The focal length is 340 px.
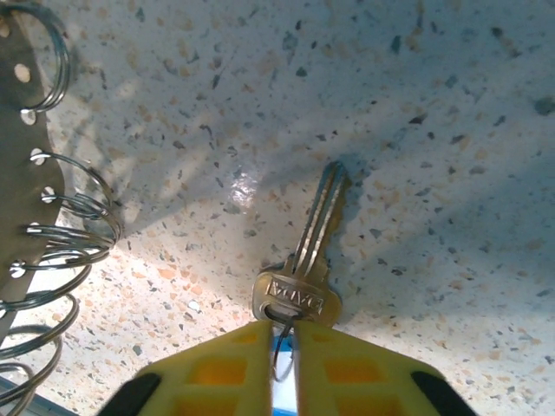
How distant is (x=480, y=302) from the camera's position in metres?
0.086

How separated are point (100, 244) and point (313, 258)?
0.210 ft

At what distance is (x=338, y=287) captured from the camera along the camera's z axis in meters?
0.092

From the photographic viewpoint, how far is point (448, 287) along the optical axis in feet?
0.281

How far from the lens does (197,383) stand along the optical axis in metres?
0.064

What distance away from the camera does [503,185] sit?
7.2cm

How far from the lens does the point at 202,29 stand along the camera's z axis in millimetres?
71

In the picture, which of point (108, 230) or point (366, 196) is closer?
point (366, 196)

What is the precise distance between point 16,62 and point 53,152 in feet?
0.074

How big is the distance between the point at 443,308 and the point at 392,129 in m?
0.050

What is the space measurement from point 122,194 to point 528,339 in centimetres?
11.5

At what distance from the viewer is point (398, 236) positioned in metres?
0.082

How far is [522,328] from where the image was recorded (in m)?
0.086

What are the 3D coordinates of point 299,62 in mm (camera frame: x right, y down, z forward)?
(4, -31, 70)

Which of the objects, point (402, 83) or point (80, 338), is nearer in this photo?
point (402, 83)

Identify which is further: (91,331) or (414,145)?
(91,331)

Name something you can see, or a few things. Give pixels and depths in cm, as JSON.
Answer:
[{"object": "silver key", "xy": [305, 260], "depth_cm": 8.9}, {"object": "table", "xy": [434, 104], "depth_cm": 6.8}]

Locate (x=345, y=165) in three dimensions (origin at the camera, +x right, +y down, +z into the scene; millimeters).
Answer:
(15, -11, 77)
